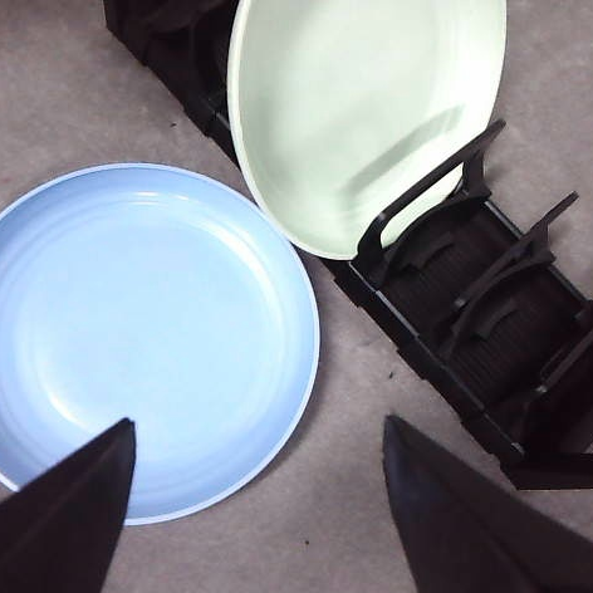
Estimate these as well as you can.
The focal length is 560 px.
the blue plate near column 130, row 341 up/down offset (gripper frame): Down 6.7 cm.
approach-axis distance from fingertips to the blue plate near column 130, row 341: 18.9 cm.
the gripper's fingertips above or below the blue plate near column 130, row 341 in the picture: Below.
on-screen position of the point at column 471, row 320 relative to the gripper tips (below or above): Above.
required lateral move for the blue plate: Left.
